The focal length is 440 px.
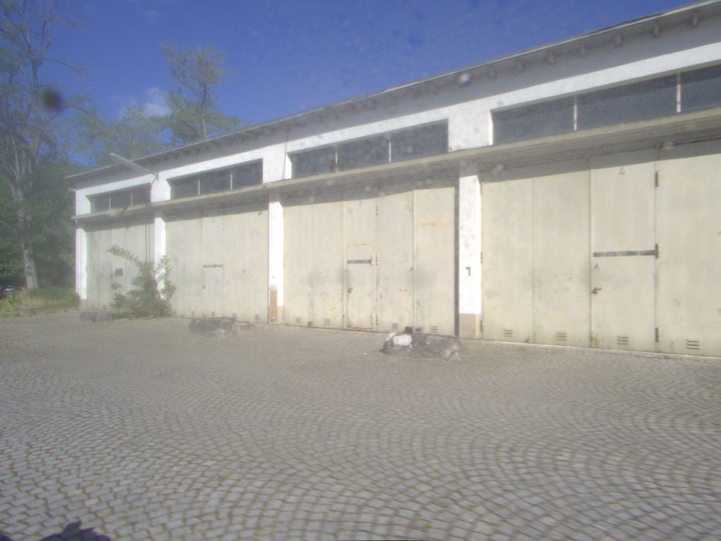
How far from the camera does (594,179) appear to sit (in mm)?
8179

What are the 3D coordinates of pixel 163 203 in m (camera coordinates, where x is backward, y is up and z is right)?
(-15.90, 2.24, -6.83)

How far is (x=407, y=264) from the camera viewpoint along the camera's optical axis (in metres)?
10.6

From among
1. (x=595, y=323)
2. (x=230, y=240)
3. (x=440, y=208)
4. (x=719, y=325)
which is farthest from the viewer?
(x=230, y=240)

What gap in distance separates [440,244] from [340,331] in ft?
11.5

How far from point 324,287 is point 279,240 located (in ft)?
6.75

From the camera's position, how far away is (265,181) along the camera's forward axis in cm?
1336

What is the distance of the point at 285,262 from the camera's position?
42.5 feet

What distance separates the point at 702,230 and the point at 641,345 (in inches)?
84.6

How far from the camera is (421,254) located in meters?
10.4

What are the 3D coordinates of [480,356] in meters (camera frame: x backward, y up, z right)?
(-7.59, -1.45, 2.10)

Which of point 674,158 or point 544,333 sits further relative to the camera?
point 544,333

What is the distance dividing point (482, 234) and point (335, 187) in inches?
173

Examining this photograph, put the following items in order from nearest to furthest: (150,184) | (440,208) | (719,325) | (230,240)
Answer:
(719,325) < (440,208) < (230,240) < (150,184)

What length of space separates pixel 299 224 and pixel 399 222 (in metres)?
3.32

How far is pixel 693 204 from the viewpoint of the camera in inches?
286

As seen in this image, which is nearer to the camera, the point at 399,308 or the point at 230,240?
the point at 399,308

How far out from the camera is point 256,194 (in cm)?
1359

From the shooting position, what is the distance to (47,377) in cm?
700

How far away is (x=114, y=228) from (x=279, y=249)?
9678 millimetres

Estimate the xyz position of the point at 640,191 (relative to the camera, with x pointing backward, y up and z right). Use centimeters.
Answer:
(-773, 137, 506)

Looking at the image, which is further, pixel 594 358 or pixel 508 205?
pixel 508 205

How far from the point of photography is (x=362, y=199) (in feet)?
37.5
